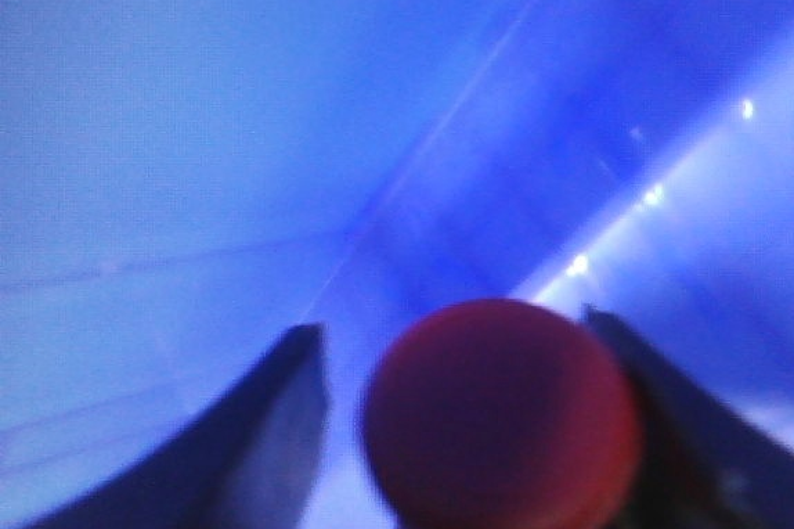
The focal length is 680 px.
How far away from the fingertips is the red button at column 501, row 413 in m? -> 0.025m
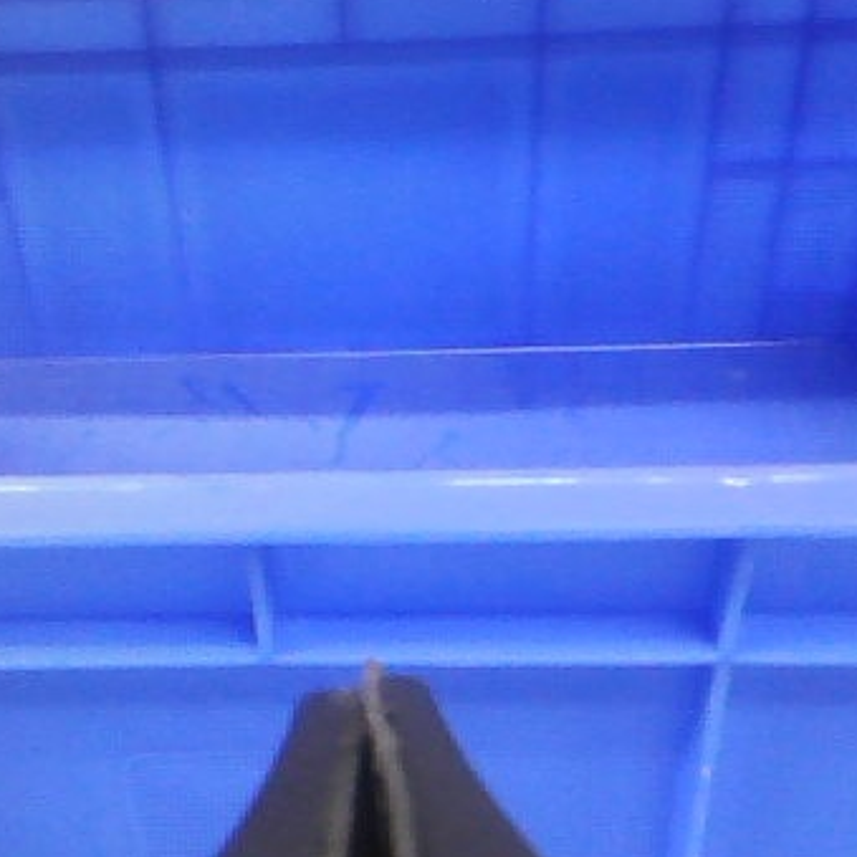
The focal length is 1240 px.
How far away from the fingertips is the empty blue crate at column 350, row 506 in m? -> 0.061m
